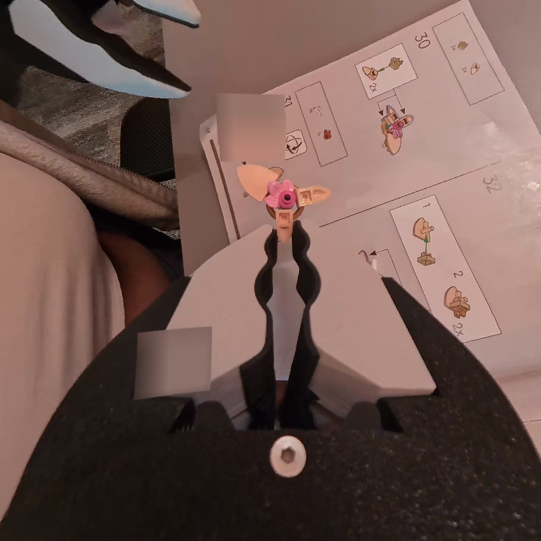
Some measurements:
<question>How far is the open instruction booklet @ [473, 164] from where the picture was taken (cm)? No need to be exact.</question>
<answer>15 cm</answer>
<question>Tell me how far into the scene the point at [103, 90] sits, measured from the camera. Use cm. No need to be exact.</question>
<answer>132 cm</answer>
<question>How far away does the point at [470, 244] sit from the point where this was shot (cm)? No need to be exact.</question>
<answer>14 cm</answer>
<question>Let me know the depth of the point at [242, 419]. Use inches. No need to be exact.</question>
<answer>7 in</answer>
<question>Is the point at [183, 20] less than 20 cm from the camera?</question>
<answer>yes</answer>
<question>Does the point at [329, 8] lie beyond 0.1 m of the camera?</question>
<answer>yes</answer>
